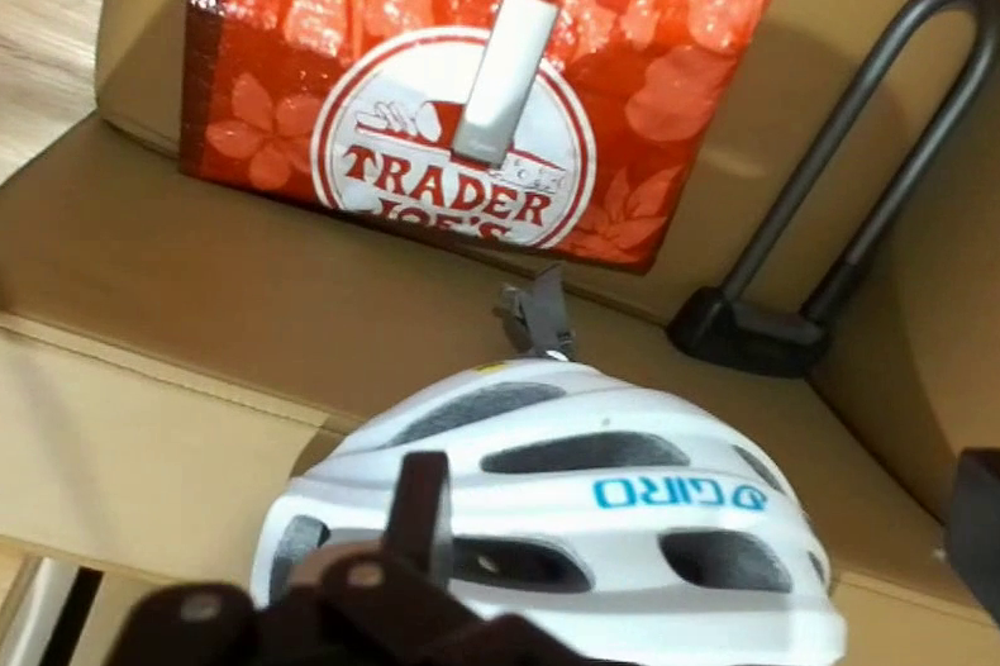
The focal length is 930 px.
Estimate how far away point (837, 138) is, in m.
0.595
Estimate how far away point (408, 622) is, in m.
0.106
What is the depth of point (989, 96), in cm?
59.2
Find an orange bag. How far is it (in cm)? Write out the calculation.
Location: (460, 86)
Edge pixels: (185, 78), (715, 105)
Apparent size = √((715 - 185)² + (105 - 78)²) = 531 px
True size ≈ 29.2 cm
Distance from the camera = focal length × true size / apparent size = 930 × 29.2 / 531 = 51.1 cm
